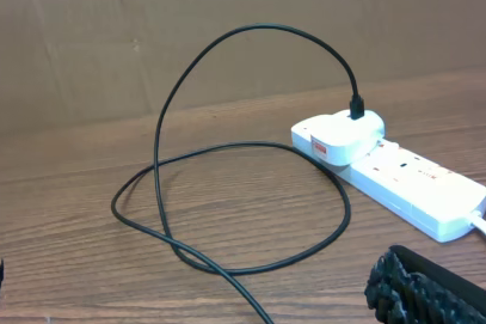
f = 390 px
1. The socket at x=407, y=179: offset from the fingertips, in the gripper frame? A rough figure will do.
Right 0.19 meters, down 0.12 meters, forward 0.22 meters.
